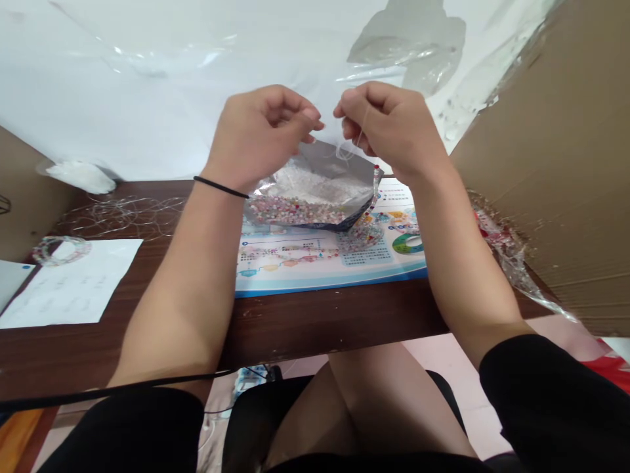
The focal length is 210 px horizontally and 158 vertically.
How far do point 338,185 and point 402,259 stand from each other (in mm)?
202

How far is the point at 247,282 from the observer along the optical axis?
30.2 cm

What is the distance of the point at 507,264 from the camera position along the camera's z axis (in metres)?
0.31

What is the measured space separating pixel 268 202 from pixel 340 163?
0.15 meters

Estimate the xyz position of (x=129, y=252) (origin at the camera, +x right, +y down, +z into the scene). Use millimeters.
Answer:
(-250, 29, 316)

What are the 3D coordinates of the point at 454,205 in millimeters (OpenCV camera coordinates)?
(121, -36, 169)

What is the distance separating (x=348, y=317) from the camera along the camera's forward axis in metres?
0.27

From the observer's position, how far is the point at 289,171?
1.284 ft

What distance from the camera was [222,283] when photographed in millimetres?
205

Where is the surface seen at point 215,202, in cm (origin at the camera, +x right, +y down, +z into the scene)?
(-7.5, -3.5, 16.9)

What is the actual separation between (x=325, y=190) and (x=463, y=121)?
28.1 cm

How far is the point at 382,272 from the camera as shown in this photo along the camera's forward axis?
304 millimetres

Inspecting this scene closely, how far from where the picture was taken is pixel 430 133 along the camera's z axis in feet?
0.51

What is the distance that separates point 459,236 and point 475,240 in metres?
0.02

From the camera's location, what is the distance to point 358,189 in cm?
36.2

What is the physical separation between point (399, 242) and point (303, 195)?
0.21m

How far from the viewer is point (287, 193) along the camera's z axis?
1.323 ft
